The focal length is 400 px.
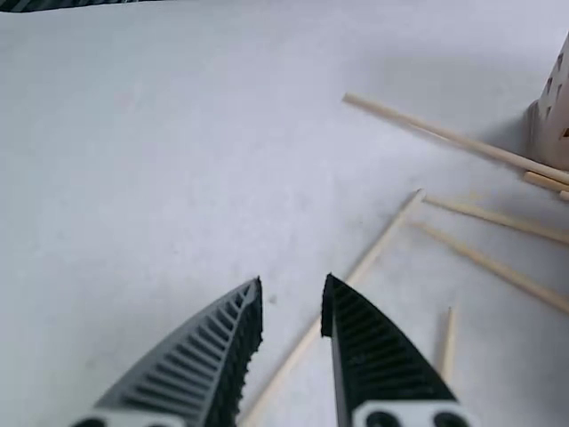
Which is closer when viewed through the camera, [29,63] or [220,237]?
[220,237]

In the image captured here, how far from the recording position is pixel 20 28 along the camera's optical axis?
1.417 feet

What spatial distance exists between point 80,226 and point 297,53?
0.709 ft

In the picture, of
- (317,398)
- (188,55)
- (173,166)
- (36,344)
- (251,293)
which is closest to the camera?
(251,293)

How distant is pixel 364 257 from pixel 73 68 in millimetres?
323

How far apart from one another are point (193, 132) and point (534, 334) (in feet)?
0.81

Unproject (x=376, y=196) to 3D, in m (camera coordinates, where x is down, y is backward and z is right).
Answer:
(-0.011, -0.242, 0.055)

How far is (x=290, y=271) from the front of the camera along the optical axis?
22.2 centimetres

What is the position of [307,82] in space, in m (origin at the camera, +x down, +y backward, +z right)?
(-0.103, -0.314, 0.017)

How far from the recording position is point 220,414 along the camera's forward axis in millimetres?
81

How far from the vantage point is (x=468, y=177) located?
0.790 feet

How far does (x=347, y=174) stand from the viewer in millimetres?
255

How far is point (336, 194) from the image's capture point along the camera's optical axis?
0.25 m

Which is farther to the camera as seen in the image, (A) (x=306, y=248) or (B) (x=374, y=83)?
(B) (x=374, y=83)

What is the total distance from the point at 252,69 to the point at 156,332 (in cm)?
22.2

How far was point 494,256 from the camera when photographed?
0.690 ft

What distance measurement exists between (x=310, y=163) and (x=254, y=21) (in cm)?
18.9

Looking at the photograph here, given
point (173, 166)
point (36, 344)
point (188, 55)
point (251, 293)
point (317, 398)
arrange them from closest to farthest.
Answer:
point (251, 293) < point (317, 398) < point (36, 344) < point (173, 166) < point (188, 55)

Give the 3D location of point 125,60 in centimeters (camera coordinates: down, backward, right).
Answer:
(-14.1, -36.8, -14.6)

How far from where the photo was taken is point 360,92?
0.977 ft

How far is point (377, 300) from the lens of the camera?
0.676 feet

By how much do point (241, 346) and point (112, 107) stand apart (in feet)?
0.94

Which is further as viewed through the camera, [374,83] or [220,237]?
[374,83]
